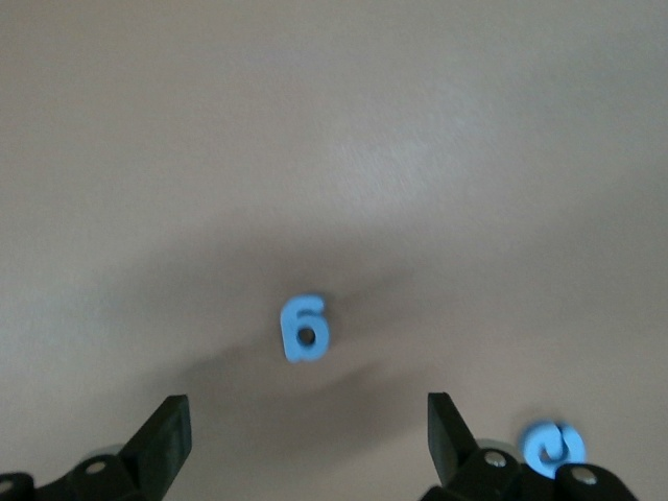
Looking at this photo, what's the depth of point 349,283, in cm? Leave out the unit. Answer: 20.4
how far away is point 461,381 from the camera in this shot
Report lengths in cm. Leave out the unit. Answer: 20.9
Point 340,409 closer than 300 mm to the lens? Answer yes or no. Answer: yes
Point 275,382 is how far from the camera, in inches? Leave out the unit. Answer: 8.2
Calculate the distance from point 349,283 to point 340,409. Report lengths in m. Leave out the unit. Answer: 0.067
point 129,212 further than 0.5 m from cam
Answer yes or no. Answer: no
